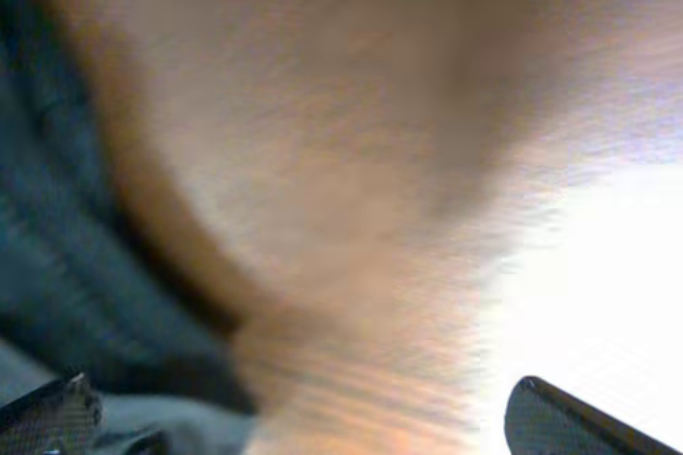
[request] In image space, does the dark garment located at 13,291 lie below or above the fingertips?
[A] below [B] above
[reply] [B] above
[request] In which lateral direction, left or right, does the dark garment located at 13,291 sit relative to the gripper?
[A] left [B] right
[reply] [A] left
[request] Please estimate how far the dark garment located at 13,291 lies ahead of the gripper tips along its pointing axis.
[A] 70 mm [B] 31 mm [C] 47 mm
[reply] [A] 70 mm
